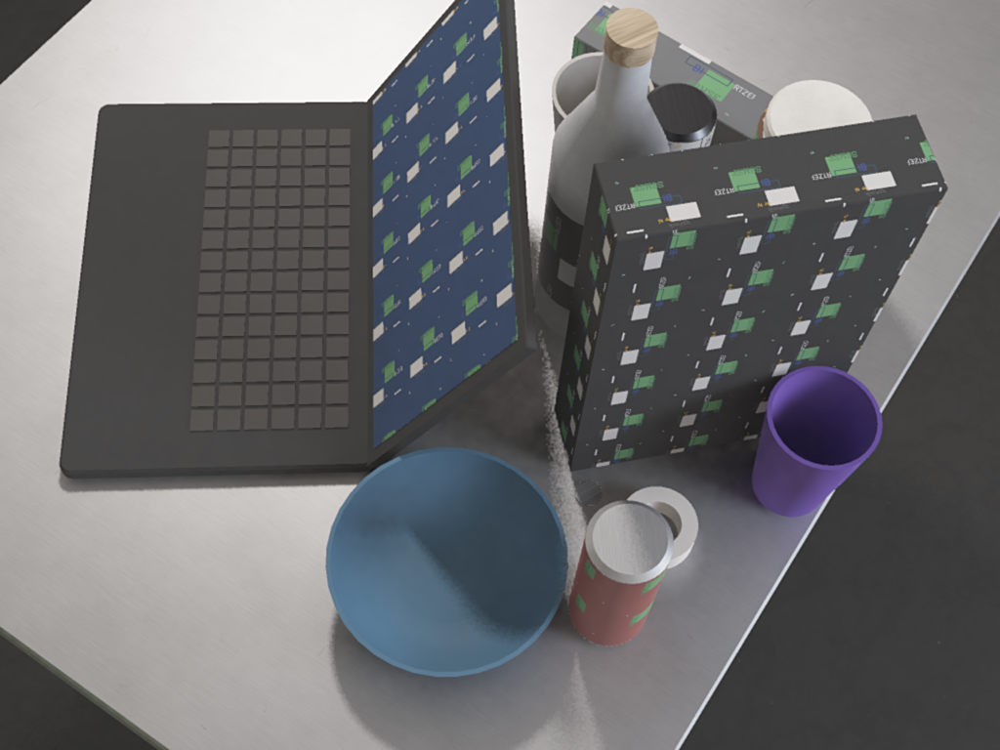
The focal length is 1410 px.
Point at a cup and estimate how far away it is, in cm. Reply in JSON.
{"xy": [817, 434], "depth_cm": 98.6}
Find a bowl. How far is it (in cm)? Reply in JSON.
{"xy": [446, 562], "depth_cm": 96.5}
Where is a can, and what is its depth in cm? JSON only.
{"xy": [619, 571], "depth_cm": 82.9}
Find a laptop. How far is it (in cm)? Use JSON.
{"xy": [304, 269], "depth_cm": 106.0}
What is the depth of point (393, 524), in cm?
97.1
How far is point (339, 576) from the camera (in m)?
0.930
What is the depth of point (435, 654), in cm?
92.4
